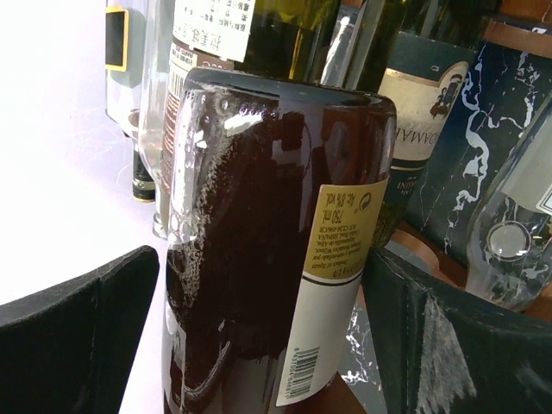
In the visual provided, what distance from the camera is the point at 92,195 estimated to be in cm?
57.3

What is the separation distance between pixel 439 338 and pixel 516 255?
291 millimetres

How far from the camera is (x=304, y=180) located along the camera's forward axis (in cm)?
9.8

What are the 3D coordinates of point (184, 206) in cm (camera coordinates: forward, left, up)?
(11.0, 2.7, 0.0)

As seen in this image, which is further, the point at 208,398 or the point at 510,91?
the point at 510,91

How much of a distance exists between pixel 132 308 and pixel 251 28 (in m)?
0.113

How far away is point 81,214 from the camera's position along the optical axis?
56.8cm

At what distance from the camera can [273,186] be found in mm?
99

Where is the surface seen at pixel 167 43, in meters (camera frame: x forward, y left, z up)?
(0.256, 0.074, 0.112)

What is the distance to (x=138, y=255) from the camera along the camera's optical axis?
12.9 centimetres

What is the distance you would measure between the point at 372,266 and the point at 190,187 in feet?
0.223

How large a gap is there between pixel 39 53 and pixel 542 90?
599 millimetres

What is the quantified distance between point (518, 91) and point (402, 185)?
7.24 inches

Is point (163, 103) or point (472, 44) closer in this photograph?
point (472, 44)

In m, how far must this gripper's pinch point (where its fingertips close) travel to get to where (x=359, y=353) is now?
0.388

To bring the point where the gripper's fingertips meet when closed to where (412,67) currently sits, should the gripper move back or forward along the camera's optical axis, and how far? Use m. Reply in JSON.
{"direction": "forward", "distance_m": 0.059}

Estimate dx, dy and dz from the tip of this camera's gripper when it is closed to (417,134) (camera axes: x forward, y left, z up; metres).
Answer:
(0.077, -0.092, 0.063)

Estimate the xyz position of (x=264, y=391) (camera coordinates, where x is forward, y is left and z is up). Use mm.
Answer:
(126, 4, -62)

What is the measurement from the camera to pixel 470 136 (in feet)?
1.197

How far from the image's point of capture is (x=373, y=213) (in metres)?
0.114

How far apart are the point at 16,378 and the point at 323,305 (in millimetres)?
80

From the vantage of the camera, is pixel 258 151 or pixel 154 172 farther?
pixel 154 172

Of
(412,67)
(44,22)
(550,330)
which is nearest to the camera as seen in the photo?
(550,330)

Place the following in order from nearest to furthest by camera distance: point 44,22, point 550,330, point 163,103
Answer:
point 550,330 → point 163,103 → point 44,22

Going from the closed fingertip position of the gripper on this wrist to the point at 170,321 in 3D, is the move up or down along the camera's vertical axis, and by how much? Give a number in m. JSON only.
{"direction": "down", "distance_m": 0.019}

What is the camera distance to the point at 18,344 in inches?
2.67

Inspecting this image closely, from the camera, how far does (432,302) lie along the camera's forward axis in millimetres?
87
